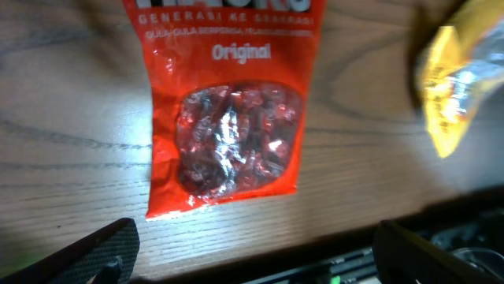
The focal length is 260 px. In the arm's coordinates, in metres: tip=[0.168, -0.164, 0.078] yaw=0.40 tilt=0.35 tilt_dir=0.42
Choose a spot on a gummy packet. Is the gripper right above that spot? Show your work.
Gummy packet: at (230, 48)
Spot straight below the gripper: (215, 155)
Gap right in the image ~ 0.008 m
Gap up in the image ~ 0.060 m
Image right, in the arm's axes = (cos(yaw), sin(yaw)) = (cos(0.40), sin(0.40)) = (0.921, 0.389)
Image up, in the arm's axes = (-sin(yaw), cos(yaw)) = (-0.389, 0.921)
Move = gap right * image right + gap up * image up = 0.008 * (0.921, 0.389) + 0.060 * (-0.389, 0.921) = (-0.016, 0.058) m
New position = tip + move = (0.168, -0.164) + (-0.016, 0.058) = (0.152, -0.106) m
Length of the move = sqrt((-0.016)**2 + 0.058**2) = 0.060 m
Lined up (within 0.02 m)? 0.060 >= 0.02, so no
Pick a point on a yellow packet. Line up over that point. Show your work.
Yellow packet: at (461, 74)
Spot straight below the gripper: (215, 155)
Gap right in the image ~ 0.176 m
Gap up in the image ~ 0.039 m
Image right, in the arm's axes = (cos(yaw), sin(yaw)) = (cos(0.40), sin(0.40)) = (0.921, 0.389)
Image up, in the arm's axes = (-sin(yaw), cos(yaw)) = (-0.389, 0.921)
Move = gap right * image right + gap up * image up = 0.176 * (0.921, 0.389) + 0.039 * (-0.389, 0.921) = (0.147, 0.104) m
New position = tip + move = (0.168, -0.164) + (0.147, 0.104) = (0.315, -0.060) m
Length of the move = sqrt(0.147**2 + 0.104**2) = 0.180 m
Lined up already (within 0.02 m)? 0.180 >= 0.02, so no
